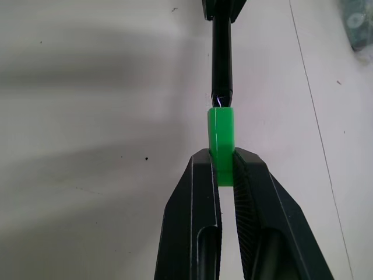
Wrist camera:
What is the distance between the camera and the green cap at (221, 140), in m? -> 0.098 metres
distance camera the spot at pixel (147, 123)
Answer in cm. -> 15.0 centimetres
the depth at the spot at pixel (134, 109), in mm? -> 147 millimetres
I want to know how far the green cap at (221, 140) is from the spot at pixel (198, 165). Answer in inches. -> 0.9 inches
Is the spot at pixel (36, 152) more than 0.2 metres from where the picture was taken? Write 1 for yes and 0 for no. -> 0
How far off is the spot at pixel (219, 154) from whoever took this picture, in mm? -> 97 millimetres
